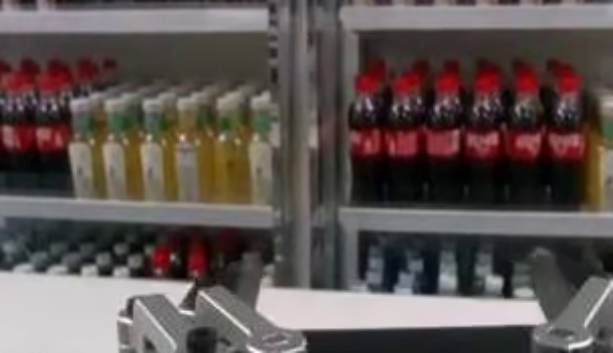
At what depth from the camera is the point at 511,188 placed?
115.0 cm

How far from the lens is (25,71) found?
4.956ft

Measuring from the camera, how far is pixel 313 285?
1.177 m

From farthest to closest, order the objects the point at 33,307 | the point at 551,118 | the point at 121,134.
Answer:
the point at 121,134 → the point at 551,118 → the point at 33,307

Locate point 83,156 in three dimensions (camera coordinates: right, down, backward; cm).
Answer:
(-42.0, -4.1, -133.1)

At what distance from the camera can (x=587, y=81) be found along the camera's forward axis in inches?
53.16

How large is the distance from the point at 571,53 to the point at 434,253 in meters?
0.510

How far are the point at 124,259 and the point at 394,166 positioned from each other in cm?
62.2

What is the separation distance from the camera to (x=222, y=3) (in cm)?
125.5

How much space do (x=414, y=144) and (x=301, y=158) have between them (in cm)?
20.9

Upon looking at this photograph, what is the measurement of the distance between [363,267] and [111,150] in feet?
1.776

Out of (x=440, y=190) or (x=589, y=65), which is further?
(x=589, y=65)

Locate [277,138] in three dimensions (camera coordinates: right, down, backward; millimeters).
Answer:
(-45, -64, -1115)

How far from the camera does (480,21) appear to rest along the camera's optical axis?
108.9 cm

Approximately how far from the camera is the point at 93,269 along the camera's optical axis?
1381 mm

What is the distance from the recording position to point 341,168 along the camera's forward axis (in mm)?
1229

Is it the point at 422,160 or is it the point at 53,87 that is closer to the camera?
the point at 422,160

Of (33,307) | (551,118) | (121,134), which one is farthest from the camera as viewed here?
(121,134)

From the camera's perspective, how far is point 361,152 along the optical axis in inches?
46.71

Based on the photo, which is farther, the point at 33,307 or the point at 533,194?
the point at 533,194

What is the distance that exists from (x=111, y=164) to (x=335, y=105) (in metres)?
0.441

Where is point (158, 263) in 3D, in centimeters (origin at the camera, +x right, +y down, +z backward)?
(-27.8, 16.3, -133.3)

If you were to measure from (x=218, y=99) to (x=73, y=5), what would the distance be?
353 mm
